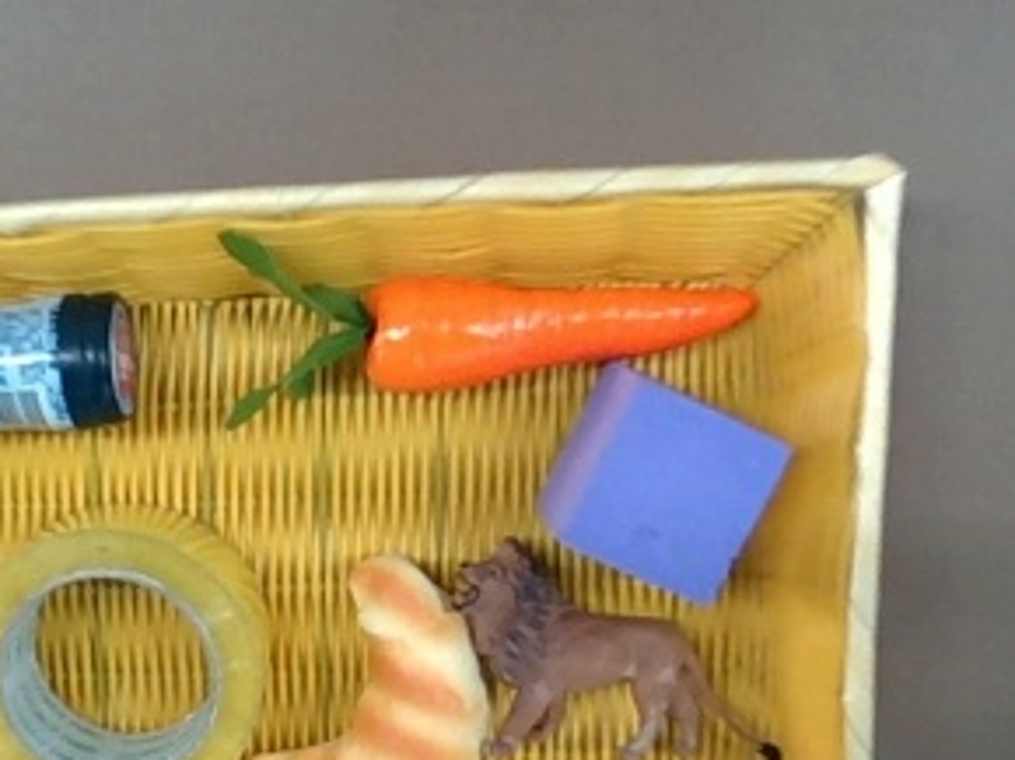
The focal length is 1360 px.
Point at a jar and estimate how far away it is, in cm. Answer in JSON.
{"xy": [1, 362], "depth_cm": 46.3}
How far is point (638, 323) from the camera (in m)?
0.483
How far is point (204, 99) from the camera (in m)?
0.498
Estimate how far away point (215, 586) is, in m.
0.478
